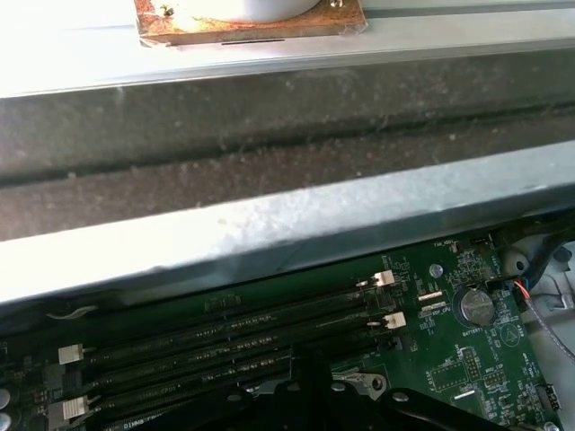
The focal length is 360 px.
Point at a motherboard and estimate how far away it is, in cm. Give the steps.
Pixel: (422, 314)
Edges: (22, 335), (525, 330)
Size in pixels = sqrt((525 - 22)**2 + (335 - 330)**2) = 503 px
Physical size ~ 25.7 cm
Depth = focal length * physical size / size in pixels = 360 * 25.7 / 503 = 18.4 cm
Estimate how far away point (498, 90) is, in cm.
4.3
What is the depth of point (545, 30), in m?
0.29
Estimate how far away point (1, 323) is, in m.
0.14
